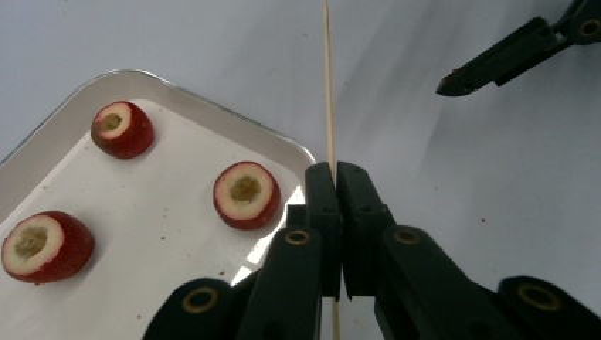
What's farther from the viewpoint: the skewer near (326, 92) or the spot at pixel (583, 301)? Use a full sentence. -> Between the skewer near (326, 92) and the spot at pixel (583, 301), the greater distance from the camera belongs to the skewer near (326, 92).
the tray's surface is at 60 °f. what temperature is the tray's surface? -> 60 °f
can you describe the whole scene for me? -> a pale tray with a metal rim sits on a light grey surface, with three round red pieces on it that have pale flesh and hollowed centers. a black gripper at the bottom is pinching a long thin wooden stick, and part of another black gripper reaches in from the upper right. a few small dark crumbs are scattered around.
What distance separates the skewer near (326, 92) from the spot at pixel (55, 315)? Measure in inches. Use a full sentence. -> Measured point to point, the skewer near (326, 92) and the spot at pixel (55, 315) are 6.7 inches apart.
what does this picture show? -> a black robot gripper holds a thin wooden stick beside a metal tray with three red-skinned, hollowed-out pieces that look like fruit.
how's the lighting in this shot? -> a bit dim, with bright glare on the tray
